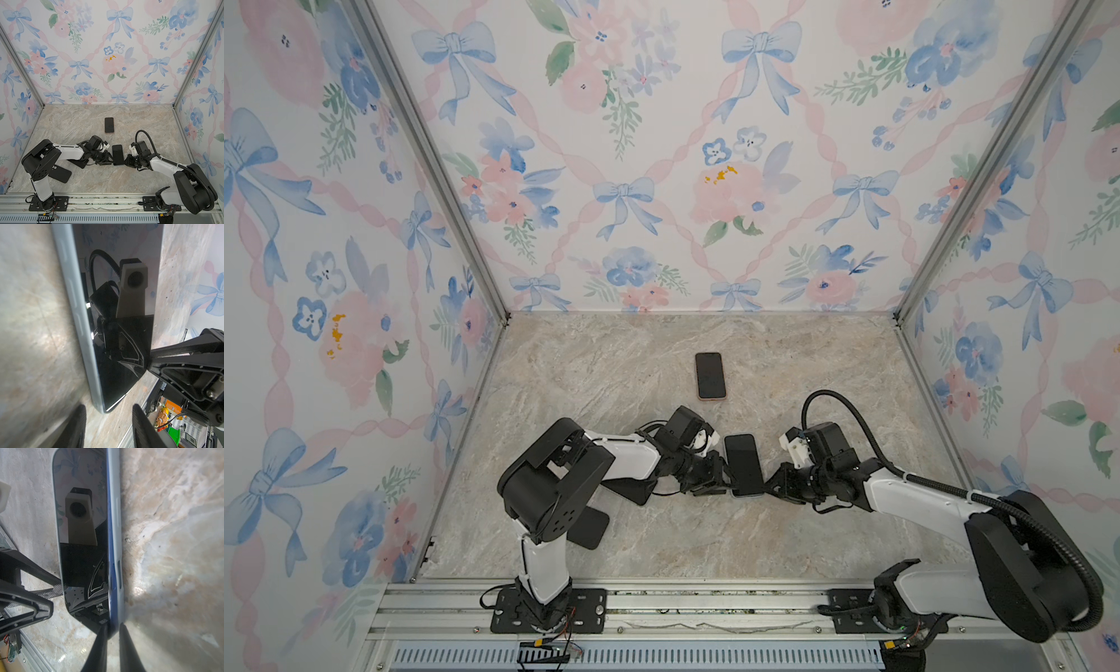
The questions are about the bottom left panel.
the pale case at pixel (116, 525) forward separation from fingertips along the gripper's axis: 2.9cm.
